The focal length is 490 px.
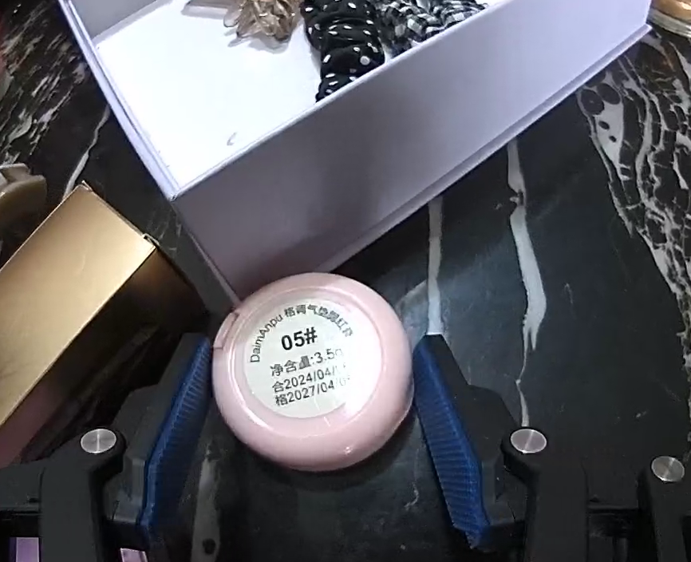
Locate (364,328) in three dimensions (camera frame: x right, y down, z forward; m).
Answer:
(0.004, 0.011, 0.115)

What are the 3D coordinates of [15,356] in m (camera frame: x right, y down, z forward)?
(-0.083, 0.022, 0.104)

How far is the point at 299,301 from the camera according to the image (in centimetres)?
12.0

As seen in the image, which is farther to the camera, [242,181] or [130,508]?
[242,181]

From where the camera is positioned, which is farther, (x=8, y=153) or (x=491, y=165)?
(x=8, y=153)

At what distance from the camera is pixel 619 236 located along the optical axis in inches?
5.49

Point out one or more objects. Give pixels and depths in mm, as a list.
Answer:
- small round pink compact (313, 373): 112 mm
- gold box (29, 349): 104 mm
- black marble counter (684, 229): 136 mm

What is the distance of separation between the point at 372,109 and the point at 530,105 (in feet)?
0.254

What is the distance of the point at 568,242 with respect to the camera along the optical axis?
14.2 centimetres

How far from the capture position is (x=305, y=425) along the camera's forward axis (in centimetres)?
10.7

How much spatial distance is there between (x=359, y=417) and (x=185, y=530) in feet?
0.203

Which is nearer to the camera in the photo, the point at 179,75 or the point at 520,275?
the point at 520,275

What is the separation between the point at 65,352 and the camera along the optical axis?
0.104 m

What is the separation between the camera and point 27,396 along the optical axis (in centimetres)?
10.1

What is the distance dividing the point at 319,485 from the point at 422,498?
0.087 ft

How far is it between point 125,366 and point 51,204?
0.101 metres

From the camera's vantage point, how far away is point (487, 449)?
7.8 centimetres

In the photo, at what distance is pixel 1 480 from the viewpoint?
0.219 ft
